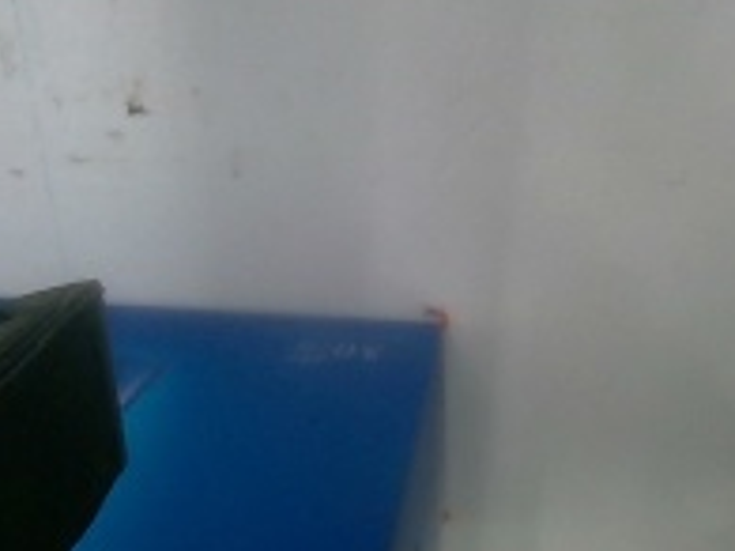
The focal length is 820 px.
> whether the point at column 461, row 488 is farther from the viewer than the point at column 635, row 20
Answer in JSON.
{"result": true}
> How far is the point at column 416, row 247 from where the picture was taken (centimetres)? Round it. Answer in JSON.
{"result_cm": 31}
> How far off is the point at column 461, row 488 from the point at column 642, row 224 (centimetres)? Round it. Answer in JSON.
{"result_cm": 14}
